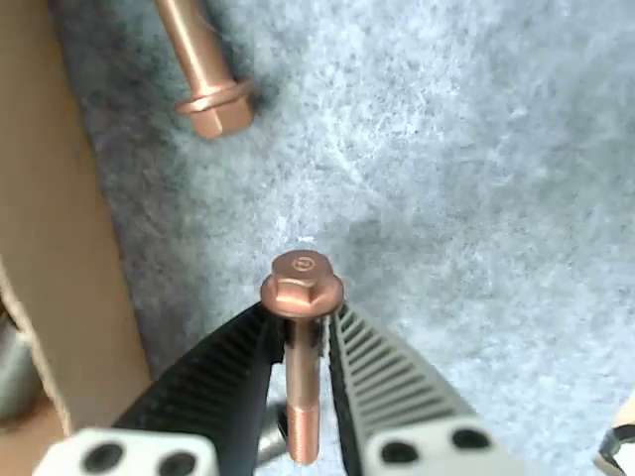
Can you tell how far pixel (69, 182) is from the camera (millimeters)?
102
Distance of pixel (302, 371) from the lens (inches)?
4.9
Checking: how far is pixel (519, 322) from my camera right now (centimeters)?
16.3
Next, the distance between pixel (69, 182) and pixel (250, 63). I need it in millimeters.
50
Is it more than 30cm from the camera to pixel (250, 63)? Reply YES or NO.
NO.
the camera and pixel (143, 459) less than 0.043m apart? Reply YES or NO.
NO.
